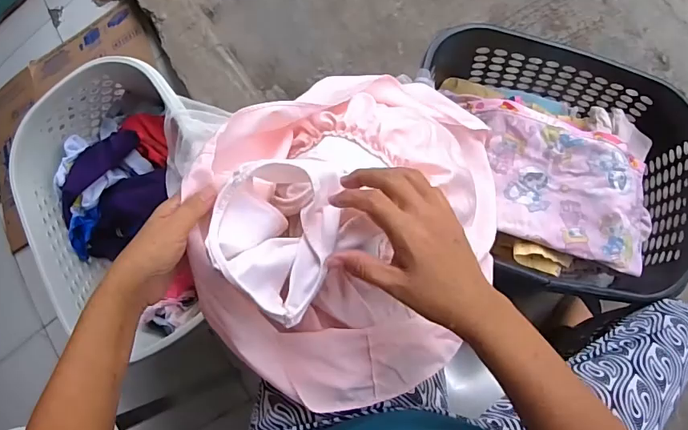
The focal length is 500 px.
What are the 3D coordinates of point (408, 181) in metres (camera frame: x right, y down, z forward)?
(0.047, -0.025, 0.359)

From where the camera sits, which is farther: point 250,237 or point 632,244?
point 632,244

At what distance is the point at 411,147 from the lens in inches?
19.30

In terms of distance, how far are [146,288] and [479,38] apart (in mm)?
562

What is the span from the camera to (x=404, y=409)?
0.446 m

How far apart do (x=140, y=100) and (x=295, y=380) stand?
601 mm

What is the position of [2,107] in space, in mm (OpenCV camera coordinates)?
(-969, -328, 1151)

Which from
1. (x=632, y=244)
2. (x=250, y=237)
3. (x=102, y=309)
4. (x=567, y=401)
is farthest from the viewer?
(x=632, y=244)

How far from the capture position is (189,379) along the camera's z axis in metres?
0.867

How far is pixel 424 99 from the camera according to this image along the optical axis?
1.955 ft

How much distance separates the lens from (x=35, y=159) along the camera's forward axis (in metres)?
0.707

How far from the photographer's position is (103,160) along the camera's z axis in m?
0.714

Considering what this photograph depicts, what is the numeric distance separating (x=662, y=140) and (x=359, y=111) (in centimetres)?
51.7

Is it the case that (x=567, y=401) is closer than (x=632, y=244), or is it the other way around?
(x=567, y=401)

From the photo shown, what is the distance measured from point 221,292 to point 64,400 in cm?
16.2

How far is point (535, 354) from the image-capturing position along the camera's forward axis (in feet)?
1.077

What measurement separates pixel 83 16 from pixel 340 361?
124.4 cm

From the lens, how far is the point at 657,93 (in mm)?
629

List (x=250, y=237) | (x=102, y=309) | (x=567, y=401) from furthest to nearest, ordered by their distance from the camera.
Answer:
(x=250, y=237)
(x=102, y=309)
(x=567, y=401)

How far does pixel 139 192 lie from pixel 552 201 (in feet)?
2.057

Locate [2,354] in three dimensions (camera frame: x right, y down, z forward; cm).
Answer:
(-92.6, 37.7, 107.1)

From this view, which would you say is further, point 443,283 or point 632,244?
point 632,244

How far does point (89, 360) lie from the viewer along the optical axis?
33.0cm
